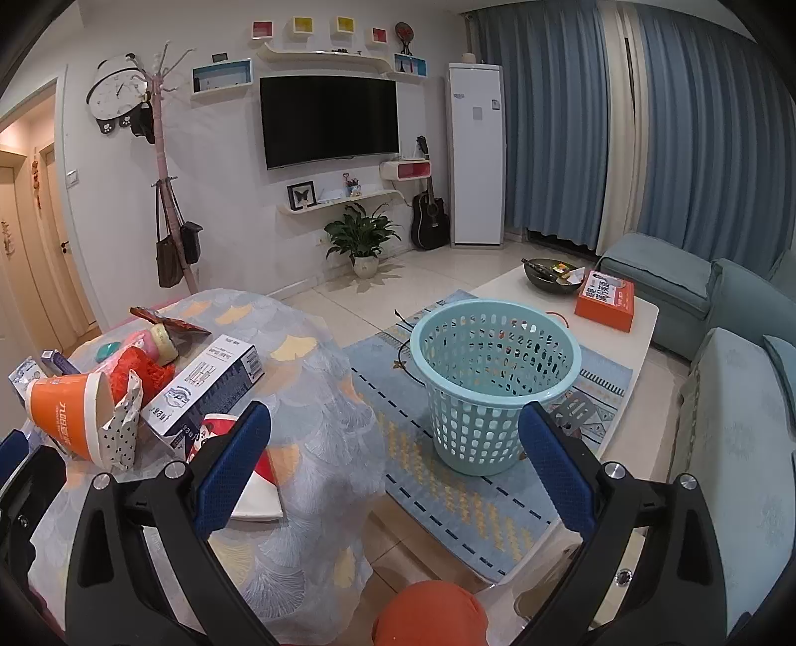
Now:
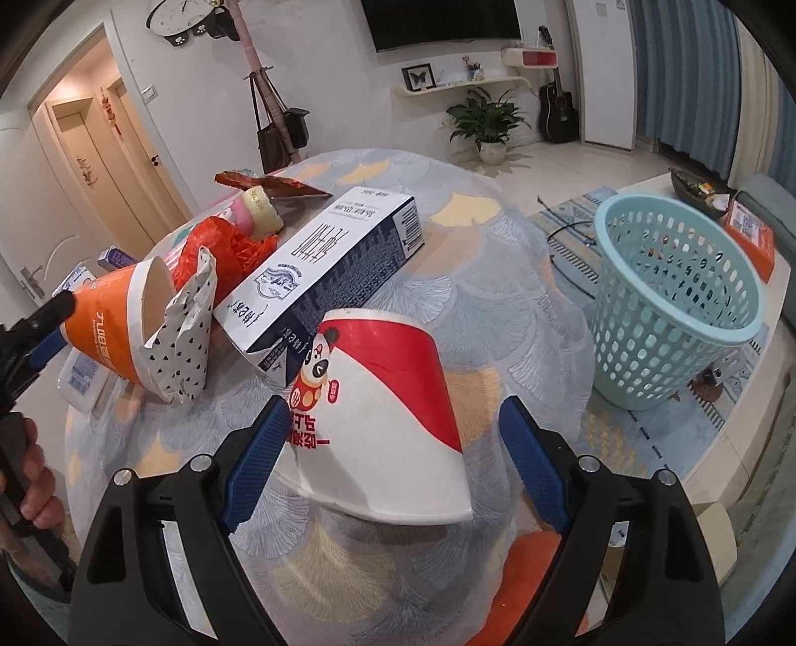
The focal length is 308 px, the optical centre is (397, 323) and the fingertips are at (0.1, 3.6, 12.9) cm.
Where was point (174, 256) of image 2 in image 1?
[105, 369]
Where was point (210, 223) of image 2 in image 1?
[132, 352]
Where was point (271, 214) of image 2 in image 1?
[170, 347]
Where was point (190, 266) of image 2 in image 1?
[122, 381]
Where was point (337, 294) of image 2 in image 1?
[211, 406]
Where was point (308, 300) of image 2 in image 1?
[195, 409]
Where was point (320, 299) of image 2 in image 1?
[201, 408]
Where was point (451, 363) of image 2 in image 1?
[274, 443]
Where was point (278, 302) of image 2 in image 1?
[179, 409]
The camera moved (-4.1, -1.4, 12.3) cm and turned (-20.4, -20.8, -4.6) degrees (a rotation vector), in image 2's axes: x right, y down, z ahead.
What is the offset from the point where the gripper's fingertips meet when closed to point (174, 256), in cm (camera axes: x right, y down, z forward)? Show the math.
Same point in image 1: (105, 369)
Lens distortion: too large to triangulate
Depth by eye ≈ 22.1 cm
Right of the camera ≈ -20.3 cm
Down from the camera ≈ -6.1 cm
Offset = (right, down, depth) - fingertips = (-20.3, -6.1, 22.1) - (0.1, 3.6, 12.9) = (-20.4, -9.7, 9.2) cm
Between the fingers? no
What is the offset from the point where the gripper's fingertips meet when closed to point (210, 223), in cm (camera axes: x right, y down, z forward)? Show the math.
Same point in image 1: (132, 352)
Lens distortion: too large to triangulate
Depth by eye ≈ 18.3 cm
Right of the camera ≈ -13.5 cm
Down from the camera ≈ -7.2 cm
Offset = (right, down, depth) - fingertips = (-13.5, -7.2, 18.3) - (0.1, 3.6, 12.9) = (-13.6, -10.8, 5.4) cm
Between the fingers? no
